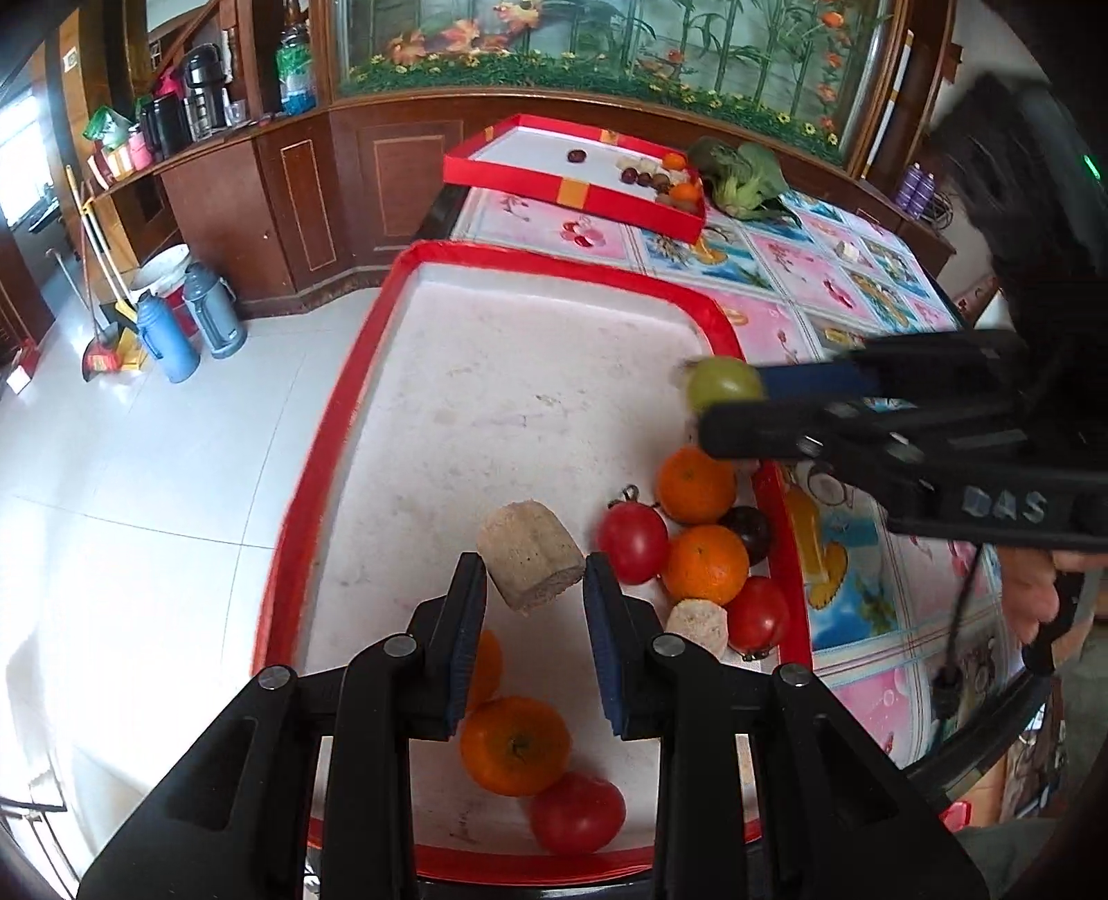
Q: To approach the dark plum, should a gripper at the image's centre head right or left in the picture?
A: Right.
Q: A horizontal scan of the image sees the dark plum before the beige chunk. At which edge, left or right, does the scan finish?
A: Left.
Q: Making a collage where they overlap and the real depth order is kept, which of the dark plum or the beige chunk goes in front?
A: The beige chunk.
